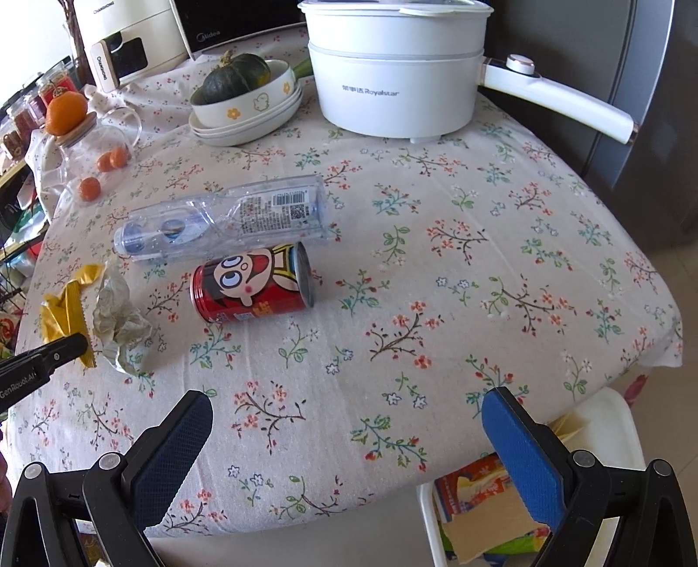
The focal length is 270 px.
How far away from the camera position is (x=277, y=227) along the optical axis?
0.244m

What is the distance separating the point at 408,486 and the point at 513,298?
0.562 feet

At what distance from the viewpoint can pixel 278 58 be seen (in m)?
0.439

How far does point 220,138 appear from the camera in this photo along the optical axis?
37.6 cm

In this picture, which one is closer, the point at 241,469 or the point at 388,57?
the point at 241,469

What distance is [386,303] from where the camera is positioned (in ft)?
0.809

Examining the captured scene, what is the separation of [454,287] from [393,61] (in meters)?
0.249

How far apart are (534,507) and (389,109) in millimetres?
378

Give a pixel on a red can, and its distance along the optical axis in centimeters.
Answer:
(251, 283), 20.5 centimeters

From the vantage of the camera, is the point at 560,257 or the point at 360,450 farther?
the point at 560,257

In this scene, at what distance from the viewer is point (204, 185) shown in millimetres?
373

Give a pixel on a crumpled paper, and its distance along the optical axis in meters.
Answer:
(120, 320), 0.211 meters

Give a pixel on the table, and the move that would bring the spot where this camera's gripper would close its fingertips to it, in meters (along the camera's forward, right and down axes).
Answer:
(436, 244), offset (0.146, 0.080, -0.080)

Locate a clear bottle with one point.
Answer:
[227, 220]

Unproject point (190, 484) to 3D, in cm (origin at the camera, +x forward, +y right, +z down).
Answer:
(17.5, -12.0, 14.7)

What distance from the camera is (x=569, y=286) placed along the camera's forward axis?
0.233 m

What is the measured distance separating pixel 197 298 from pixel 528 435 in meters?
0.218

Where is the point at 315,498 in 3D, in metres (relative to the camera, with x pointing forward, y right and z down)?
(0.169, -0.023, 0.138)

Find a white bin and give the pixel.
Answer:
(611,419)

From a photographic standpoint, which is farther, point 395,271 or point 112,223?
point 112,223

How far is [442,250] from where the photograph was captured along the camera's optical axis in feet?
0.891

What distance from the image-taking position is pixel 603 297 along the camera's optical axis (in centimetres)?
22.0
